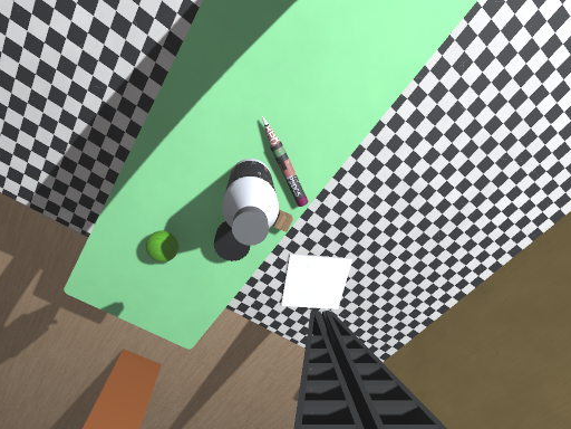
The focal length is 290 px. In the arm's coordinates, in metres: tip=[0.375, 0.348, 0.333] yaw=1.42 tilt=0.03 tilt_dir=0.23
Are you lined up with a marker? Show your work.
Marker: at (286, 167)
Going straight down, the gripper lands at: (276, 179)
Offset right in the picture ~ 0.009 m
Offset up in the picture ~ 0.019 m
Picture right, in the arm's axes = (cos(yaw), sin(yaw)) = (cos(1.42), sin(1.42)) = (0.150, 0.989)
Picture up, in the arm's axes = (-sin(yaw), cos(yaw)) = (-0.989, 0.150)
Move = offset right * picture right + offset up * picture up = 0.009 * (0.150, 0.989) + 0.019 * (-0.989, 0.150) = (-0.017, 0.012) m
Target = tip + move = (0.375, 0.348) + (-0.017, 0.012) = (0.358, 0.360) m
Distance to move = sqrt((-0.017)**2 + 0.012**2) = 0.021 m
Lined up (within 0.02 m)? 0.021 >= 0.02, so no
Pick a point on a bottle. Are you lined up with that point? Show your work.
Bottle: at (250, 199)
Going straight down, the gripper lands at: (276, 179)
Offset right in the picture ~ -0.034 m
Offset up in the picture ~ 0.014 m (as if seen from straight overhead; perspective puts the point's pixel below the landing spot)
Picture right, in the arm's axes = (cos(yaw), sin(yaw)) = (cos(1.42), sin(1.42)) = (0.150, 0.989)
Picture up, in the arm's axes = (-sin(yaw), cos(yaw)) = (-0.989, 0.150)
Move = offset right * picture right + offset up * picture up = -0.034 * (0.150, 0.989) + 0.014 * (-0.989, 0.150) = (-0.019, -0.032) m
Target = tip + move = (0.375, 0.348) + (-0.019, -0.032) = (0.356, 0.316) m
Distance to move = sqrt((-0.019)**2 + (-0.032)**2) = 0.037 m
Lined up (within 0.02 m)? 0.037 >= 0.02, so no
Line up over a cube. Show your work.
Cube: at (283, 221)
Going straight down, the gripper lands at: (276, 179)
Offset right in the picture ~ 0.011 m
Offset up in the picture ~ -0.051 m
Picture right, in the arm's axes = (cos(yaw), sin(yaw)) = (cos(1.42), sin(1.42)) = (0.150, 0.989)
Picture up, in the arm's axes = (-sin(yaw), cos(yaw)) = (-0.989, 0.150)
Move = offset right * picture right + offset up * picture up = 0.011 * (0.150, 0.989) + (-0.051) * (-0.989, 0.150) = (0.052, 0.003) m
Target = tip + move = (0.375, 0.348) + (0.052, 0.003) = (0.427, 0.351) m
Distance to move = sqrt(0.052**2 + 0.003**2) = 0.052 m
Lined up to begin with (within 0.02 m)? 0.052 >= 0.02, so no
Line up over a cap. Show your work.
Cap: at (229, 244)
Going straight down, the gripper lands at: (276, 179)
Offset right in the picture ~ -0.061 m
Offset up in the picture ~ -0.079 m
Picture right, in the arm's axes = (cos(yaw), sin(yaw)) = (cos(1.42), sin(1.42)) = (0.150, 0.989)
Picture up, in the arm's axes = (-sin(yaw), cos(yaw)) = (-0.989, 0.150)
Move = offset right * picture right + offset up * picture up = -0.061 * (0.150, 0.989) + (-0.079) * (-0.989, 0.150) = (0.069, -0.072) m
Target = tip + move = (0.375, 0.348) + (0.069, -0.072) = (0.444, 0.276) m
Distance to move = sqrt(0.069**2 + (-0.072)**2) = 0.100 m
Lined up to begin with (within 0.02 m)? 0.100 >= 0.02, so no
